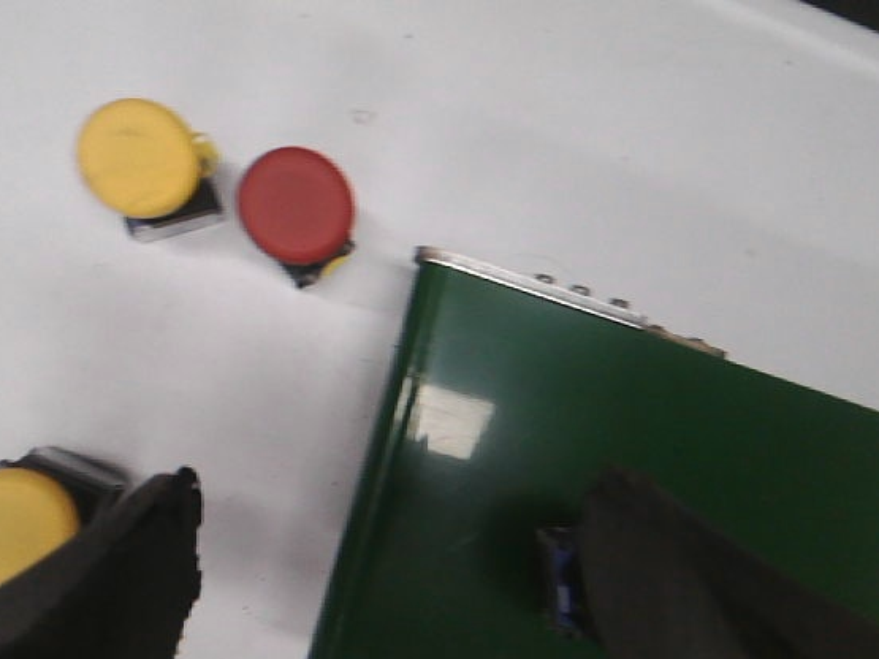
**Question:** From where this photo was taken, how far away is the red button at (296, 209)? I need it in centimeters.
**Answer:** About 25.2 centimeters

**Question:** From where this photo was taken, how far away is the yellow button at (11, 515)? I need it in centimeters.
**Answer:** About 23.9 centimeters

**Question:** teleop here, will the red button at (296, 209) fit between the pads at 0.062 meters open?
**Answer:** Yes

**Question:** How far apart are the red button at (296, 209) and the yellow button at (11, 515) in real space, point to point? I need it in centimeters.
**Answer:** About 12.9 centimeters

